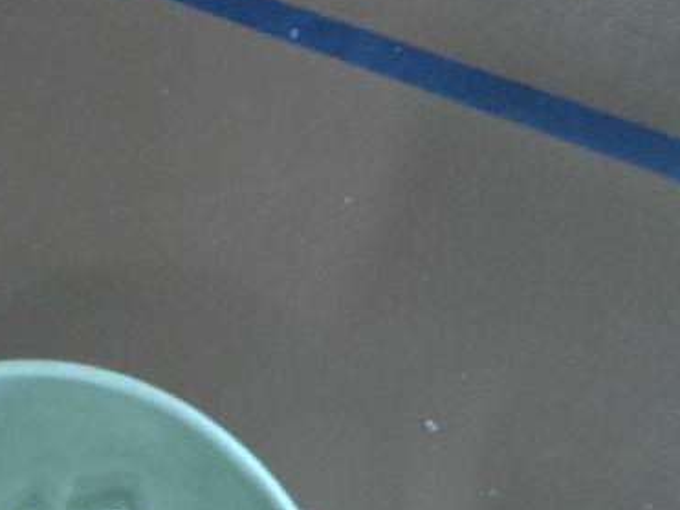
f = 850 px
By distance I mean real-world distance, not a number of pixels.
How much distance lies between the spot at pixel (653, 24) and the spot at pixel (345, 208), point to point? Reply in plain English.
Approximately 0.089 meters.
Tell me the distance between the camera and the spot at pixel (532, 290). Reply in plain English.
Somewhere near 0.212 meters.
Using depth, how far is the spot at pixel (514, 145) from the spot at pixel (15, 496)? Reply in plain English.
I get 0.147 meters.
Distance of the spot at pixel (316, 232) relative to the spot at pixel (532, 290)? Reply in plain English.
roughly 0.055 meters
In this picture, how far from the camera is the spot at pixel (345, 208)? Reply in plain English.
0.218 meters or so.
